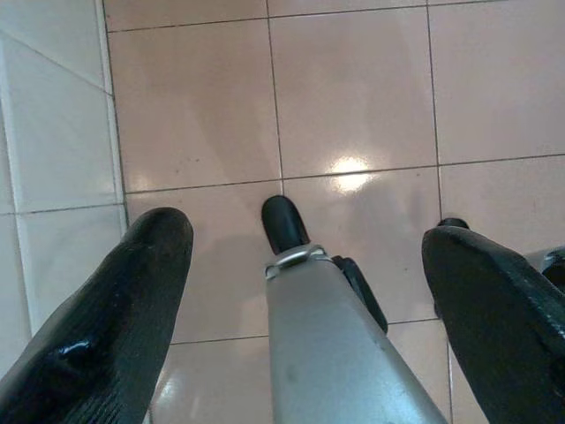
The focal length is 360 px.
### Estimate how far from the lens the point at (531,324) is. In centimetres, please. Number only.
6.2

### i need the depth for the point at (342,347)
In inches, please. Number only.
6.7

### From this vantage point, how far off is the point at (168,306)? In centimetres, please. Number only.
8.3

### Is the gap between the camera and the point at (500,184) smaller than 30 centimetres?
no

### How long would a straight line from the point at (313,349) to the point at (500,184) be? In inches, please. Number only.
24.7

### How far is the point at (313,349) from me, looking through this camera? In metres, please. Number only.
0.173

